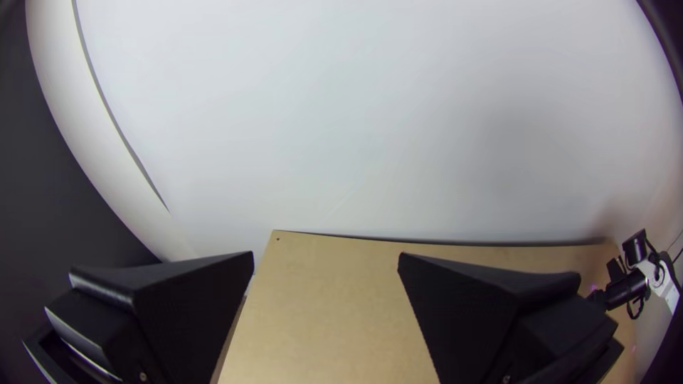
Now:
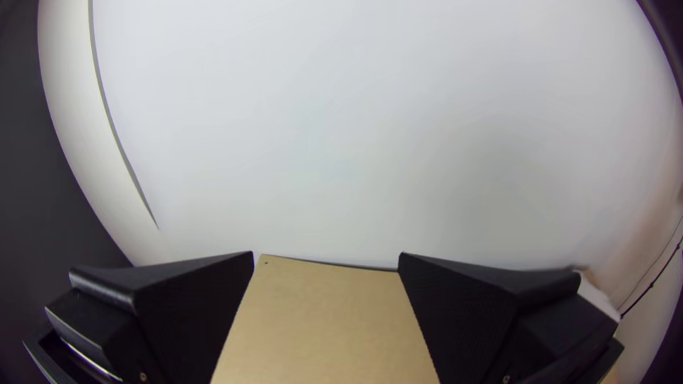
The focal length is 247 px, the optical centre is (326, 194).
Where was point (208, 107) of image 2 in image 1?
[201, 81]
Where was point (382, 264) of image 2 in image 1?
[401, 235]
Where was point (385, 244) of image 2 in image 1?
[402, 216]
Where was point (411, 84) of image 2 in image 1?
[417, 34]
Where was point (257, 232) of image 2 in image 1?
[270, 208]
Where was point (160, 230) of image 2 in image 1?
[171, 213]
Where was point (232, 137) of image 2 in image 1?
[228, 109]
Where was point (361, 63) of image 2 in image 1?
[358, 15]
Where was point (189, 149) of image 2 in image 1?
[188, 128]
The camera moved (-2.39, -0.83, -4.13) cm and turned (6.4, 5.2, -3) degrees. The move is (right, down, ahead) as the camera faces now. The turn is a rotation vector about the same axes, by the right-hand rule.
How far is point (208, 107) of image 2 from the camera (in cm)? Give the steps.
Same point in image 1: (201, 81)
Lens distortion: too large to triangulate
Depth ≈ 40.2 cm
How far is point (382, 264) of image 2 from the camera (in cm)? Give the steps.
Same point in image 1: (401, 235)
Lens distortion: small
With the camera's turn undone = (401, 235) rotated by (-6.4, -5.2, 3) degrees = (376, 266)
Parallax in x = 376 − 382 = -6 px, too small to triangulate
Depth ≈ 60.8 cm
